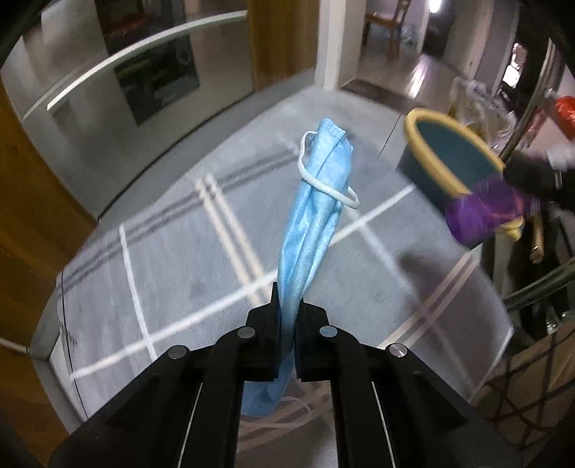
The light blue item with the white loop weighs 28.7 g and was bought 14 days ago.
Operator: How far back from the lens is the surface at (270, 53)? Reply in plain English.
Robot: I'd say 21.2 inches.
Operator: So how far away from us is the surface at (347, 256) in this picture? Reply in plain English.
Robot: About 8.1 inches from the camera.
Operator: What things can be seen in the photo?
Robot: Grey fabric, a blue item with a white loop, a round container with a yellow rim, a blurry purple item, wooden panels, a black gripper
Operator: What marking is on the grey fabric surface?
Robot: Crossing white lines
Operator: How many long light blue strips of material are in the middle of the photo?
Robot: There is one.
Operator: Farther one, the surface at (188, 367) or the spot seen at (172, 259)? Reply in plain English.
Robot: That's the spot seen at (172, 259).
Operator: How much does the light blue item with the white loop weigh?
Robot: 28.7 g
